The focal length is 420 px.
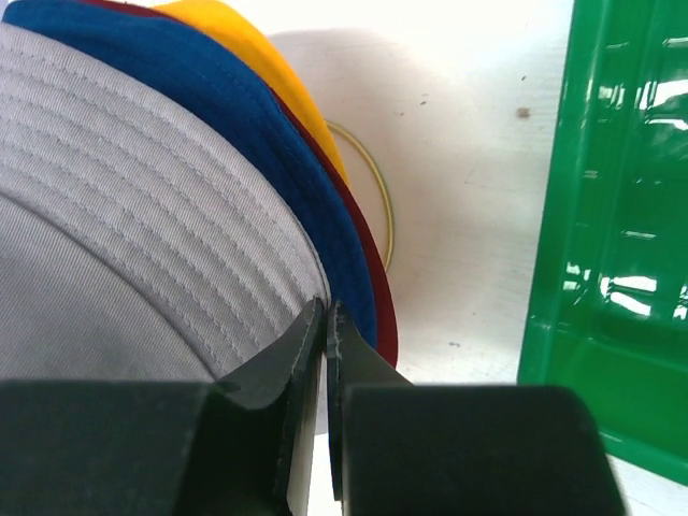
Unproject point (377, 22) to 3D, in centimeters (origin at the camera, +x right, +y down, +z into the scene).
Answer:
(1.9, -13.9, 23.9)

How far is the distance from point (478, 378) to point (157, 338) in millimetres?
197

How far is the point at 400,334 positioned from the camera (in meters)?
0.294

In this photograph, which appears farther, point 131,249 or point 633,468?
point 633,468

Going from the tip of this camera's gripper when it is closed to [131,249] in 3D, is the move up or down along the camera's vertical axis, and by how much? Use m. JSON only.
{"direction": "up", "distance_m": 0.021}

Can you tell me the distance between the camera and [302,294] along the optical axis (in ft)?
0.477

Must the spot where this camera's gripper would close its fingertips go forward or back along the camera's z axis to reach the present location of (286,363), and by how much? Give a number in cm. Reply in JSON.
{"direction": "back", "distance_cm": 6.0}

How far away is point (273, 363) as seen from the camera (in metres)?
0.089

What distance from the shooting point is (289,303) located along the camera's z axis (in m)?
0.146

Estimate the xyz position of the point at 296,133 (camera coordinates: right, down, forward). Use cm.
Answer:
(-1.8, -4.8, 15.4)

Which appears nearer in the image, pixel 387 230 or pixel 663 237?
pixel 663 237

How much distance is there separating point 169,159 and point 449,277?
0.573ft

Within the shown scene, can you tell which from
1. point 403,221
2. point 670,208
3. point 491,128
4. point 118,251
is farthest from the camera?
point 403,221

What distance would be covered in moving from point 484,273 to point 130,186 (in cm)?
18.5

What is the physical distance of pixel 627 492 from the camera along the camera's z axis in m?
0.224

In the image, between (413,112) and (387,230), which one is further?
(387,230)

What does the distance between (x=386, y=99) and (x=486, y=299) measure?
132mm

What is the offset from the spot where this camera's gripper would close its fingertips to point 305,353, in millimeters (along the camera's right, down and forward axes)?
(-3, 4, -52)

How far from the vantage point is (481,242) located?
237mm

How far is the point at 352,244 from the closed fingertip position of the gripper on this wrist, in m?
0.025

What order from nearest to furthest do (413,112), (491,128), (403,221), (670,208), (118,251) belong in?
1. (118,251)
2. (670,208)
3. (491,128)
4. (413,112)
5. (403,221)

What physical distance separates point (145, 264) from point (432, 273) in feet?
0.570

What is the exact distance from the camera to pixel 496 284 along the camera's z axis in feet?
0.783

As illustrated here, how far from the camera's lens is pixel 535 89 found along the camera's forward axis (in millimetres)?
198

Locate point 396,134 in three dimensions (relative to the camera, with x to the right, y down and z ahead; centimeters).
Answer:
(3.1, -7.8, 25.2)

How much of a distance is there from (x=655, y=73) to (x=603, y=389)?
132mm

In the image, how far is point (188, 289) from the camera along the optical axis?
0.462ft
